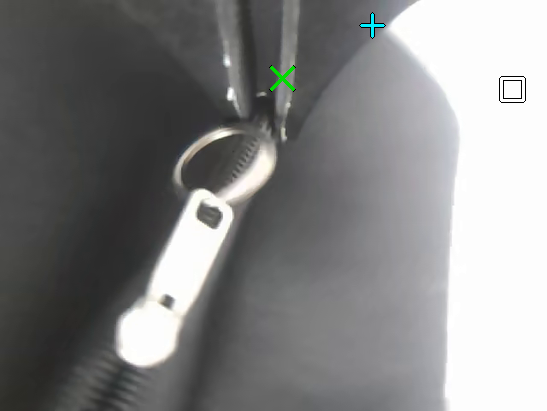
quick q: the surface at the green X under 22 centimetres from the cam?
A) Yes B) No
A
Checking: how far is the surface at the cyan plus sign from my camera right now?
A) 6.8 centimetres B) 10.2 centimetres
A
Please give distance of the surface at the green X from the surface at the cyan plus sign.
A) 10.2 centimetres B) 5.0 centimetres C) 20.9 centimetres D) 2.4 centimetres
D
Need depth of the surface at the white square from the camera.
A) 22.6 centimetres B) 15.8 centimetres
B
